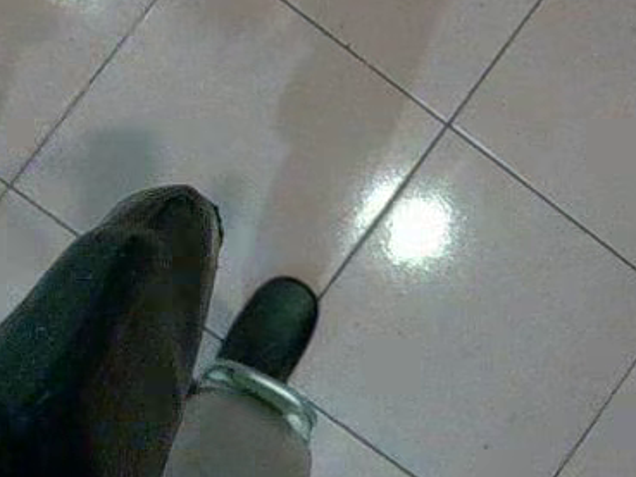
(1) Depth-wise, how much farther is the point at (328, 229) than the point at (128, 315)?
Solution: Approximately 0.58 metres.
(2) Find the difference in distance from the camera, the point at (583, 183) versus the point at (31, 350).
Solution: 0.59 metres behind.
(3) the depth at the point at (16, 19)?
Solution: It's about 0.62 metres away.
(4) I'm wondering how far the point at (31, 350) is from the point at (128, 315).
Solution: roughly 0.01 metres
(5) Distance between the point at (616, 281) and the point at (328, 229) please
Solution: I get 0.28 metres.
(6) Compute the norm of the vector from the point at (16, 19) to the point at (583, 183).
Solution: It's about 0.54 metres.
